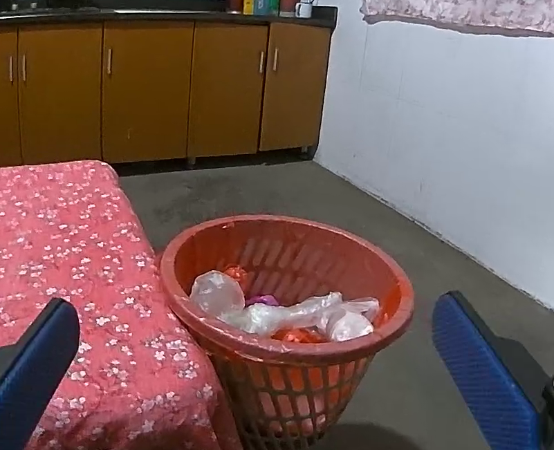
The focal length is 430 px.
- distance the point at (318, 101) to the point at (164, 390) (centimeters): 207.0
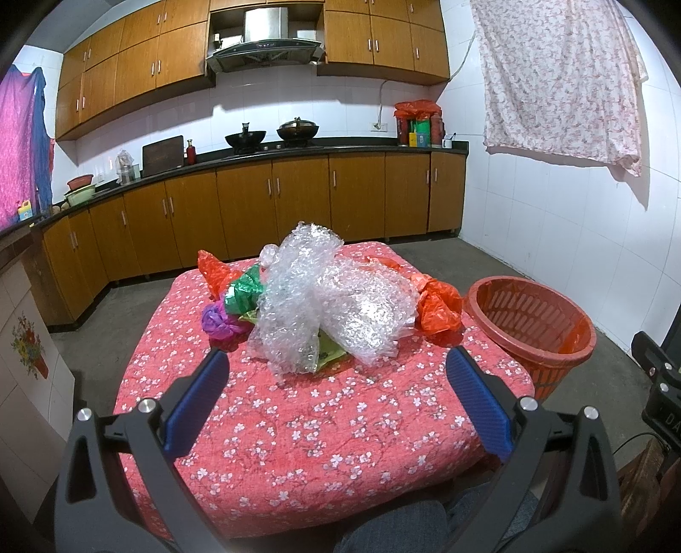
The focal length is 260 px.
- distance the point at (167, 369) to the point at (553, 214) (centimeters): 180.9
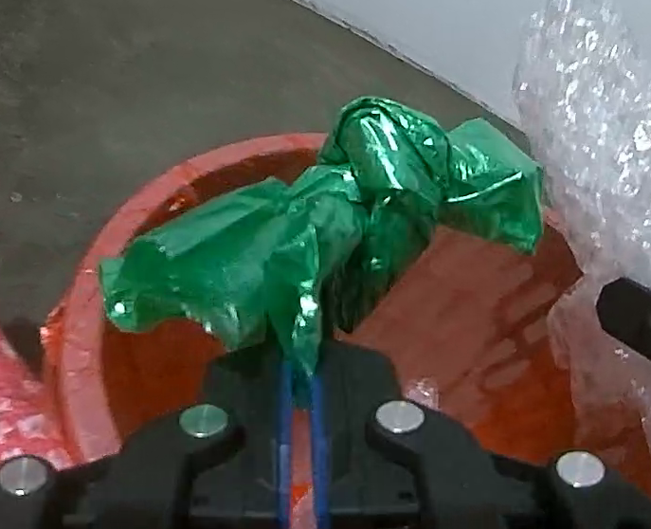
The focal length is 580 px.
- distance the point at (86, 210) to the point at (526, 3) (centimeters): 101.5
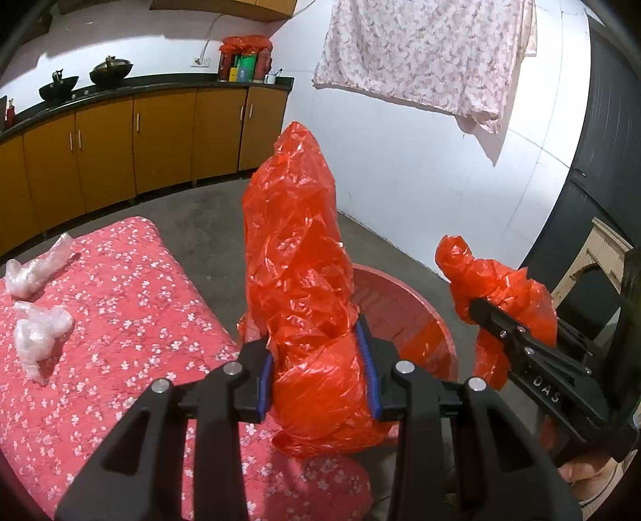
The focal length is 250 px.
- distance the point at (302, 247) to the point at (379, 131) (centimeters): 142.2
